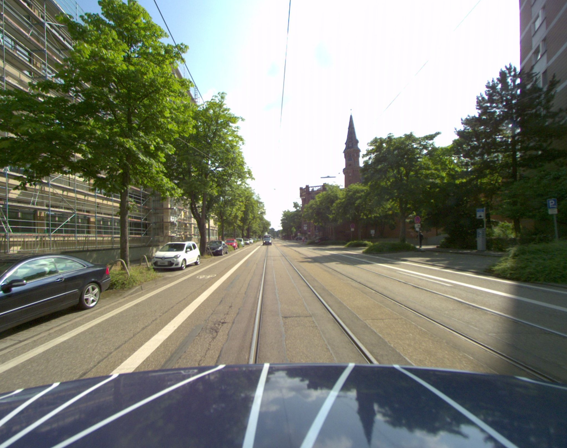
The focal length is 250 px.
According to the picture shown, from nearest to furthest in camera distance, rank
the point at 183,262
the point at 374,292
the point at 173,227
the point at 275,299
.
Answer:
the point at 275,299 → the point at 374,292 → the point at 183,262 → the point at 173,227

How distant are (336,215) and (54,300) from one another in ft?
139

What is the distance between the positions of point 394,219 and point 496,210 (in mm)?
22436

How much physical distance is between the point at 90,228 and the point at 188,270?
18446mm

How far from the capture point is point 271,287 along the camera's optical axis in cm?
814

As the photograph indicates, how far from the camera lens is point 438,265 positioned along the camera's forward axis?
1284 cm

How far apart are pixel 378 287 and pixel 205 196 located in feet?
47.6

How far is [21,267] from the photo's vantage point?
174 inches

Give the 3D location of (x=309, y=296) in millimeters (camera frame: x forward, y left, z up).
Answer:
(6784, -671, -1985)

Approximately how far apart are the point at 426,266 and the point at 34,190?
89.8ft

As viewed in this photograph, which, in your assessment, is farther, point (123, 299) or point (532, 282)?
point (532, 282)

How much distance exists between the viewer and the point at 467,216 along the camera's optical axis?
21.2 metres

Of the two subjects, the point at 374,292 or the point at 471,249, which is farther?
the point at 471,249

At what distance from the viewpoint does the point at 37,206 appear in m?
18.7

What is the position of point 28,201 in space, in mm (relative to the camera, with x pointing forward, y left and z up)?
(17798, 19256, 1730)

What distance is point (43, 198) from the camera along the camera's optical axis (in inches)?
752

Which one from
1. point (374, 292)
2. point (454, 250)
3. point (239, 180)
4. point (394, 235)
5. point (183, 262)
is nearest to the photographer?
point (374, 292)

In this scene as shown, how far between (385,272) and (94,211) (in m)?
28.0

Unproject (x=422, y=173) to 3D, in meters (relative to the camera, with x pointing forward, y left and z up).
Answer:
(20.71, -10.71, 3.84)

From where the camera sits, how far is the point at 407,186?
22.0 metres

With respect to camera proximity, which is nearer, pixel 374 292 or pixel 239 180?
pixel 374 292

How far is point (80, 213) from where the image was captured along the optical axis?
835 inches

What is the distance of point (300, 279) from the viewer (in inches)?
377
